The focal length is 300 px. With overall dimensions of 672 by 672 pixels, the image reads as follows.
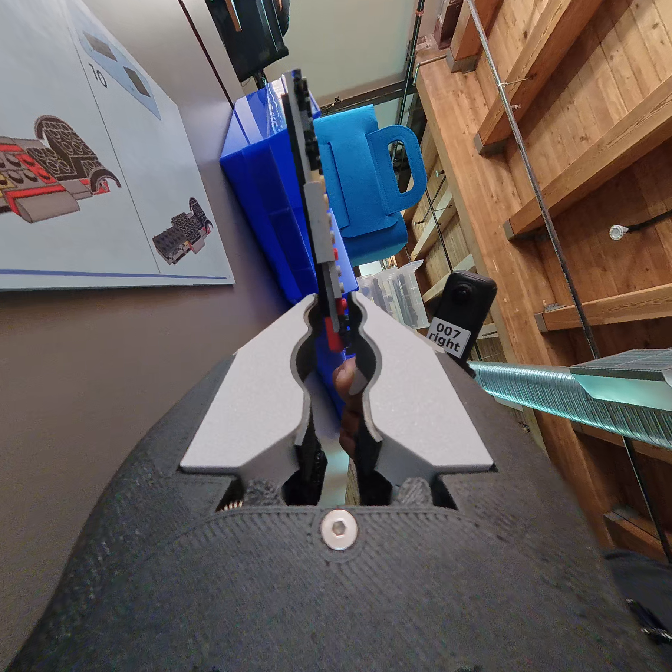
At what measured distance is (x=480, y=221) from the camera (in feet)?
12.456

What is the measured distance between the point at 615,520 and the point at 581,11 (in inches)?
187.17

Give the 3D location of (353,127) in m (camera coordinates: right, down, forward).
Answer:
(0.040, -0.463, 0.648)

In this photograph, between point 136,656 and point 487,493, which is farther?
point 487,493

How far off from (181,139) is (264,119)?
16.8 centimetres

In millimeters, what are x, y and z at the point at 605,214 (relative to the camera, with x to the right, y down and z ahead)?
(2461, -1112, 2678)

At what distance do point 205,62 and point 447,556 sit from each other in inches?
18.18

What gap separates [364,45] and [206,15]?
4.845m

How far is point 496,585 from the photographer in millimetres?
45

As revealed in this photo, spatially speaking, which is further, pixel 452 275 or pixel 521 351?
pixel 521 351

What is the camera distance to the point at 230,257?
23.5cm

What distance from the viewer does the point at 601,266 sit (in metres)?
2.865

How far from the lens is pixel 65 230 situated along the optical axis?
0.089 m

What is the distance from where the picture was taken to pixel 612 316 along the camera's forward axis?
2.590 m

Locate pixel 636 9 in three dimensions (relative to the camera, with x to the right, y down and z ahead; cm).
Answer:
(211.1, -230.4, 202.2)

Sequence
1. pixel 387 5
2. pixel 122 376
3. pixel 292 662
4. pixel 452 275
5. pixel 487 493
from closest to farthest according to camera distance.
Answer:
pixel 292 662 < pixel 487 493 < pixel 122 376 < pixel 452 275 < pixel 387 5

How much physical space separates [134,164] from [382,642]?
180mm

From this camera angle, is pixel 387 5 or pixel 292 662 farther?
pixel 387 5

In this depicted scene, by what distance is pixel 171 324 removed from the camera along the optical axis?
0.133 m

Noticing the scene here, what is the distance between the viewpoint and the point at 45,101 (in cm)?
9.4

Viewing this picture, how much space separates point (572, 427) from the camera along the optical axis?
3.565 meters

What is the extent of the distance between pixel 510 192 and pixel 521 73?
1283 millimetres

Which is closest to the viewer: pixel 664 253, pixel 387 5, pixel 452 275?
pixel 452 275
